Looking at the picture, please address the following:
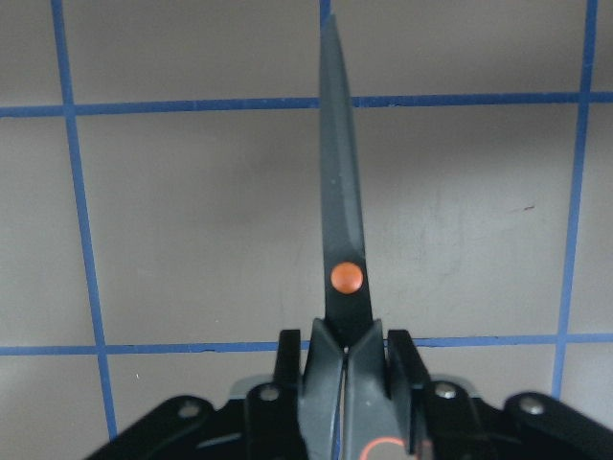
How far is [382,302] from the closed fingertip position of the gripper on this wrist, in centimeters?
29.0

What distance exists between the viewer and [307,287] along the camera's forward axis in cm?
44.1

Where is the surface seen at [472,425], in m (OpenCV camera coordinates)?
(0.035, 0.043, 0.097)

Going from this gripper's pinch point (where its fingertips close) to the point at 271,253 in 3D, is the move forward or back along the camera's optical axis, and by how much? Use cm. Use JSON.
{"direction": "forward", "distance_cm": 27.5}

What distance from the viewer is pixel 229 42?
403 mm

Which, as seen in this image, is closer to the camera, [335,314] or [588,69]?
[335,314]

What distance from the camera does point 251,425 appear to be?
10.0cm

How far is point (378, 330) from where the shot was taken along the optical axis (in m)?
0.141

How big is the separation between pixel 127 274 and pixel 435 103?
341mm

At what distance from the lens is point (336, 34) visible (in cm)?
13.9

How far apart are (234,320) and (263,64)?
9.79 inches

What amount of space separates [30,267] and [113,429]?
190 mm

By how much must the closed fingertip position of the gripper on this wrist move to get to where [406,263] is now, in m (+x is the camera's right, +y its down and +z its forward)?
(0.083, -0.025, 0.277)

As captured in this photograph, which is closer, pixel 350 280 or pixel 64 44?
pixel 350 280

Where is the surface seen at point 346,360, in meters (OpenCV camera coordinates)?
(0.011, 0.043, 0.143)

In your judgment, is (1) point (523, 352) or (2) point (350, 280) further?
(1) point (523, 352)

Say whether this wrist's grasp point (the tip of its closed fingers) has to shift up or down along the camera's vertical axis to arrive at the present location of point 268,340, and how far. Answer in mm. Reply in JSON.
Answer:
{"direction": "down", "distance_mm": 55}

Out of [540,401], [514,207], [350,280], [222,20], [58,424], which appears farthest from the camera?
[58,424]

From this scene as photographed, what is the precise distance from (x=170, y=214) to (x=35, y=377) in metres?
0.228

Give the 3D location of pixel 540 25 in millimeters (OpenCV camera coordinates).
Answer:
(210, -186, 403)

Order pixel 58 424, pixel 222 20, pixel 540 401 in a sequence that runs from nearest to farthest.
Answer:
pixel 540 401
pixel 222 20
pixel 58 424

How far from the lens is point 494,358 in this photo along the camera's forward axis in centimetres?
45.5

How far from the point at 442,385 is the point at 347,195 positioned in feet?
0.201

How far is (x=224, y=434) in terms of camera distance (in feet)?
0.350

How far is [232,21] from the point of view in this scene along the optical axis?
40.0cm

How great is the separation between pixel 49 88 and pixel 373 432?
423 mm

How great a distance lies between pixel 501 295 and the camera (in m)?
0.444
